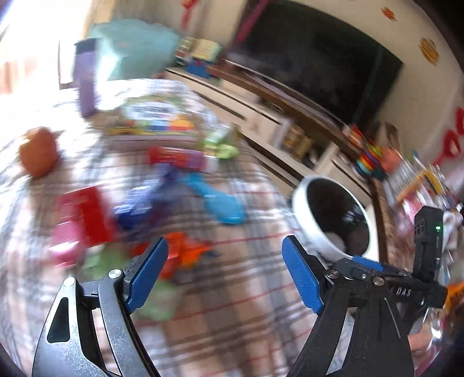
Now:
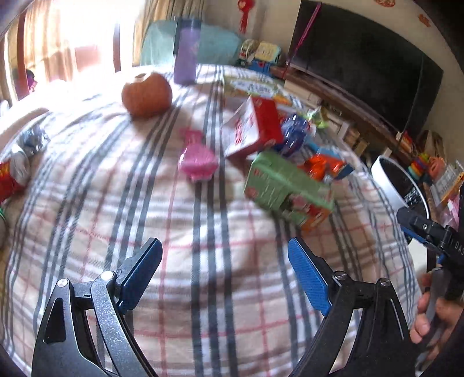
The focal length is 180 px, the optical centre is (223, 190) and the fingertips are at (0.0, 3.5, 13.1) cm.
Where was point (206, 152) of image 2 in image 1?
[73, 231]
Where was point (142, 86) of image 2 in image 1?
[28, 150]
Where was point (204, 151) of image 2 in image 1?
[71, 231]
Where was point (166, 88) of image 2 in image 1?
[49, 143]
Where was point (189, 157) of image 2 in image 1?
[56, 244]
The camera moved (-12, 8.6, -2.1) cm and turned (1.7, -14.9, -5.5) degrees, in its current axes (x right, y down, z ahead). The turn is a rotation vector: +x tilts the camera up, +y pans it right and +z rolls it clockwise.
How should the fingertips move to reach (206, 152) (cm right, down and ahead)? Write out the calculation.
Same point in image 1: (73, 231)
Lens distortion: too large to triangulate
Depth by eye ≈ 20.9 cm
Right of the camera ≈ -2.0 cm
Down from the camera ≈ -4.6 cm
Offset = (right, down, depth) - fingertips = (-2.0, -4.6, 20.9) - (0.0, 3.5, 13.1) = (-2.0, -8.1, 7.8) cm
Between the fingers? no
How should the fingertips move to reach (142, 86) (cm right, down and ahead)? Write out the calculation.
Same point in image 1: (28, 150)
Lens distortion: large, but it mostly cancels out here
Without the rotation = (28, 150) rotated by (-1.7, 14.9, 5.5) degrees = (113, 150)
Disparity in y = 150 - 86 = 64 px
Pixels from centre = 150 - 190 = -40 px
Depth = (focal length · move down - pixels from centre · move ahead) / disparity = (180 · 8.6 - (-40) · (-2.1)) / 64 = (1548 - 84) / 64 = 1464 / 64 = 22.9 cm
Right of the camera ≈ -12.7 cm
Down from the camera ≈ -16.4 cm
Offset = (right, down, depth) - fingertips = (-12.7, -16.4, 22.9) - (0.0, 3.5, 13.1) = (-12.7, -19.9, 9.8) cm
Between the fingers? no
